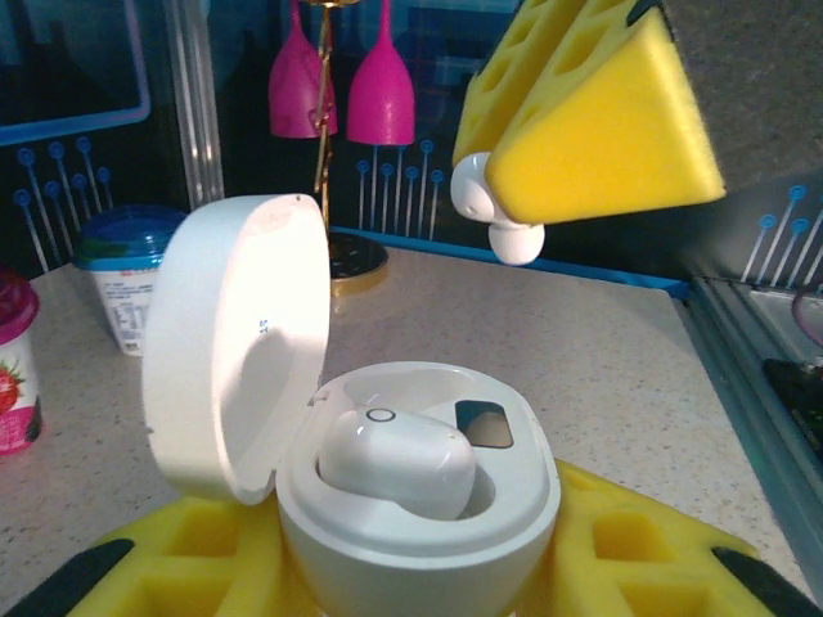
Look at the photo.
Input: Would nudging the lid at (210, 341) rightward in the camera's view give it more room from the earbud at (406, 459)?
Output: no
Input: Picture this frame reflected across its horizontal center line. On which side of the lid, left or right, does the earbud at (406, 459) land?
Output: right
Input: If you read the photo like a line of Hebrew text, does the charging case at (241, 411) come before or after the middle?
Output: after
